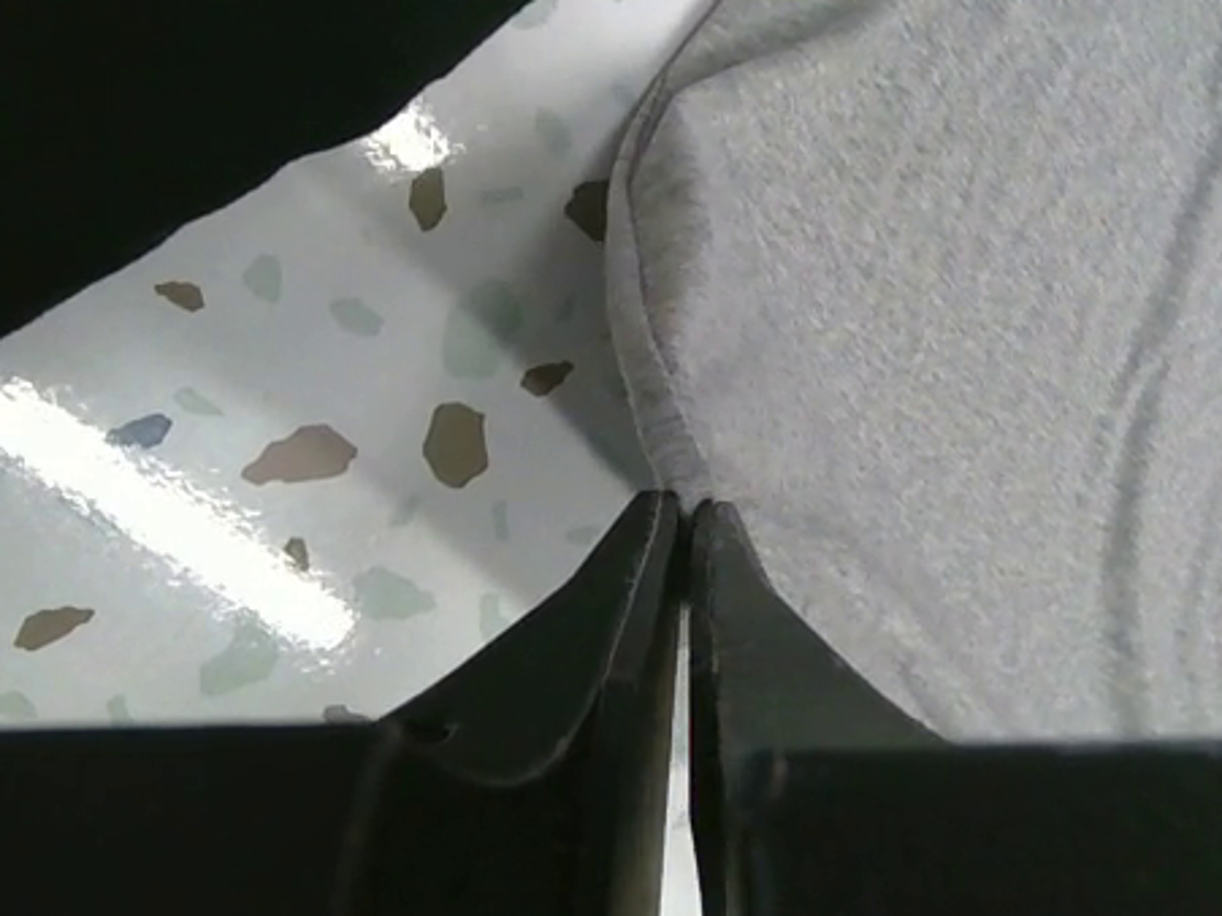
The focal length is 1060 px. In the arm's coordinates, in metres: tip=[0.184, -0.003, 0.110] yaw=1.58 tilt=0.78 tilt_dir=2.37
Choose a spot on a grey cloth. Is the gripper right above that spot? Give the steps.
Grey cloth: at (1090, 226)
Spot straight below the gripper: (423, 325)
Offset right in the image ≈ 0.226 m
Offset up in the image ≈ -0.004 m
Image right, in the arm's axes = (cos(yaw), sin(yaw)) = (cos(1.58), sin(1.58)) = (-0.009, 1.000)
Image up, in the arm's axes = (-sin(yaw), cos(yaw)) = (-1.000, -0.009)
Move = offset right × image right + offset up × image up = 0.226 × (-0.009, 1.000) + (-0.004) × (-1.000, -0.009) = (0.002, 0.226) m
New position = tip + move = (0.184, -0.003) + (0.002, 0.226) = (0.186, 0.223) m
Length of the move = √(0.002² + 0.226²) = 0.226 m
Lined up (within 0.02 m)? 0.226 ≥ 0.02, so no
